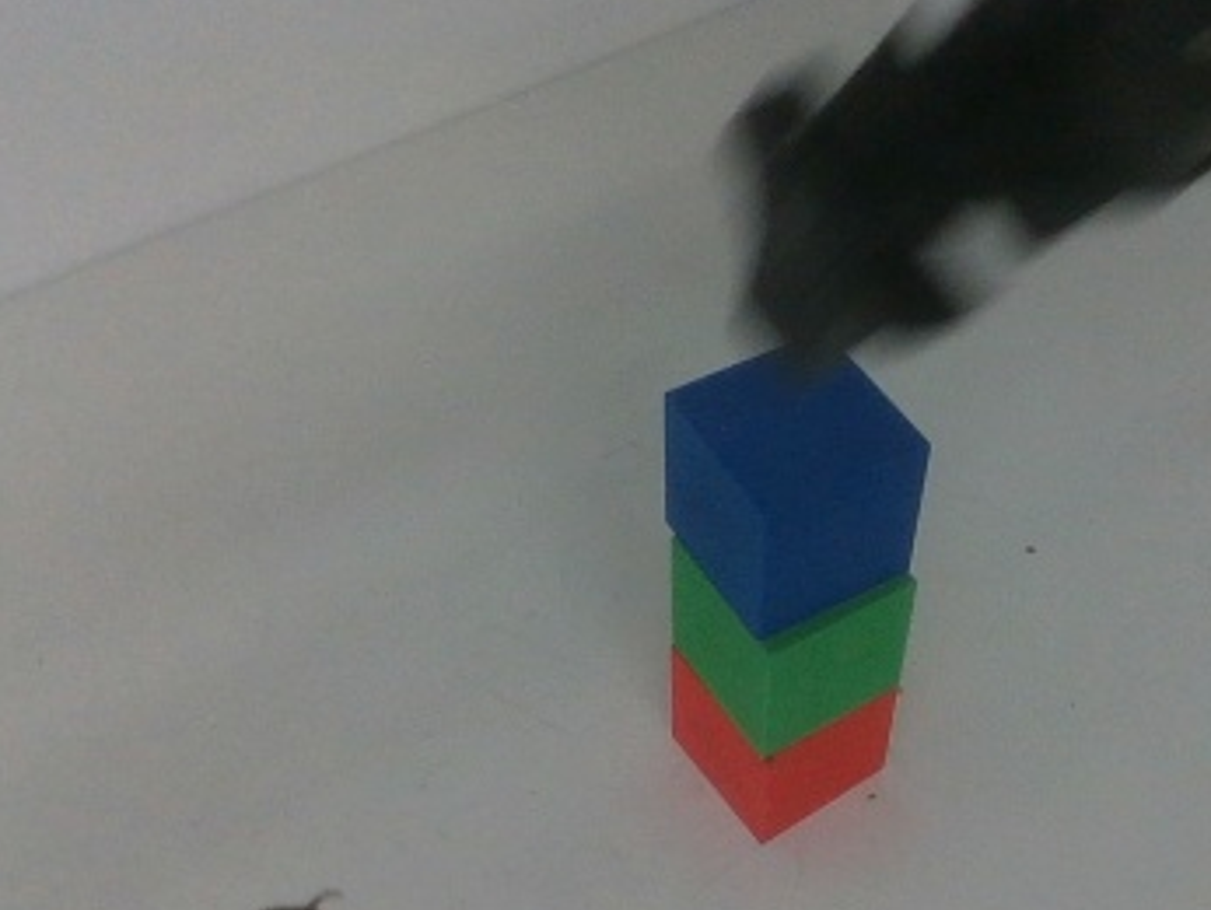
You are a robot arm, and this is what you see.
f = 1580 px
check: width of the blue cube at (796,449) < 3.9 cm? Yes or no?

no

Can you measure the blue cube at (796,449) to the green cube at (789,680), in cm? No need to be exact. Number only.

7

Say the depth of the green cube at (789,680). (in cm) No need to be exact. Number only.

44

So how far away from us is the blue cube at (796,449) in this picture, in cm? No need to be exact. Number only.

40

